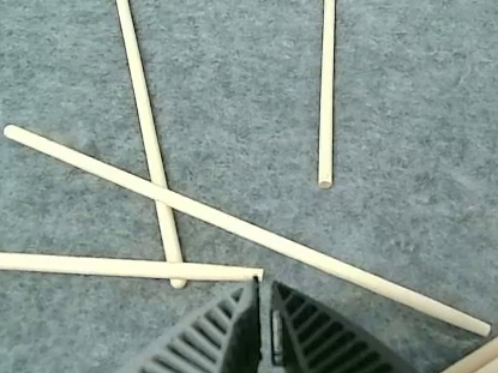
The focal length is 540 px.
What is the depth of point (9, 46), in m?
0.244
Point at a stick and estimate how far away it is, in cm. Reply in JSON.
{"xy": [112, 174], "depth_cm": 21.0}
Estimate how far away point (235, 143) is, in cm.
22.6
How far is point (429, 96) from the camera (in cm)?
25.2
